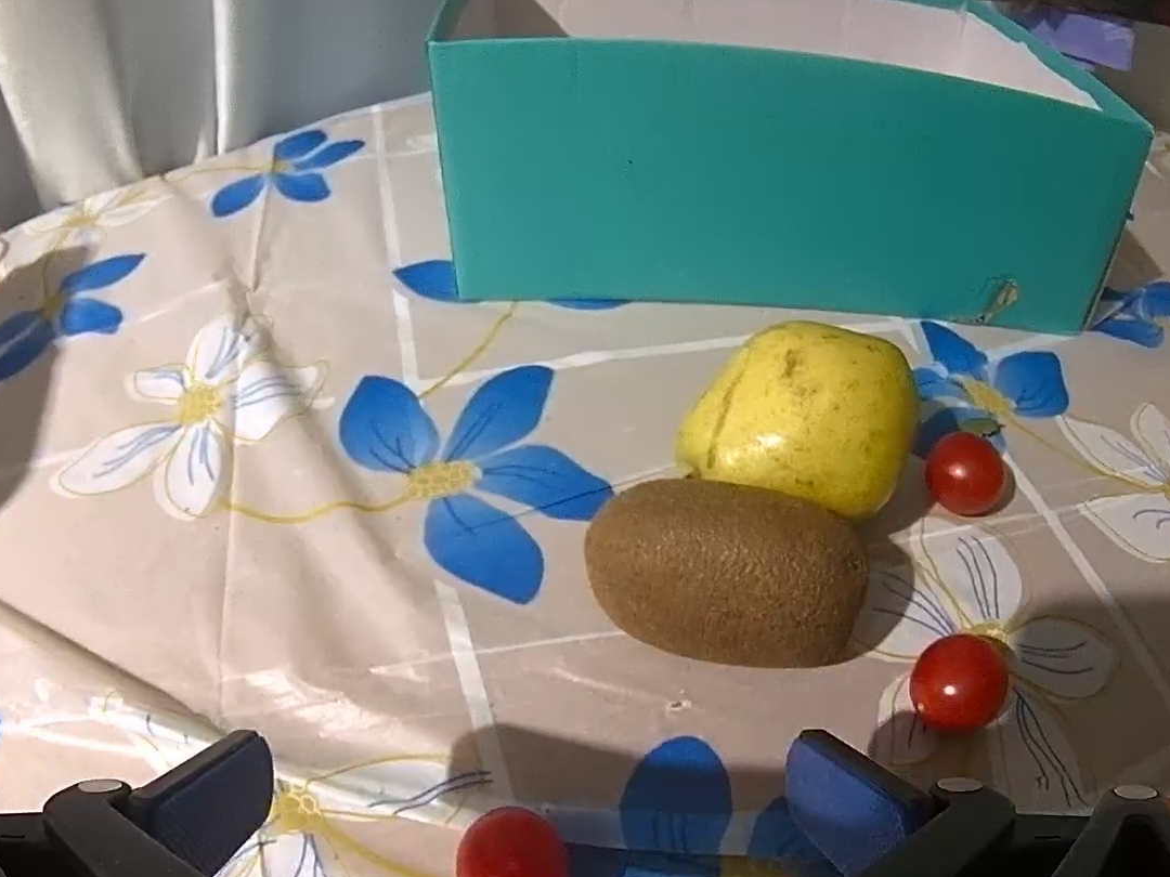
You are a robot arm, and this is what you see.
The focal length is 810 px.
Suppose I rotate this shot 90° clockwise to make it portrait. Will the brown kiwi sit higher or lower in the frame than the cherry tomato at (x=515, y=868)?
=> lower
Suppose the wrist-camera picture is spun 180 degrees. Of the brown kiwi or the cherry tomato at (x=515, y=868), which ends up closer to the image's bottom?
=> the brown kiwi
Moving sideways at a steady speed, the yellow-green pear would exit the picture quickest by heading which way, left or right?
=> right
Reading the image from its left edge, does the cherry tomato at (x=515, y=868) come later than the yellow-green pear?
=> no
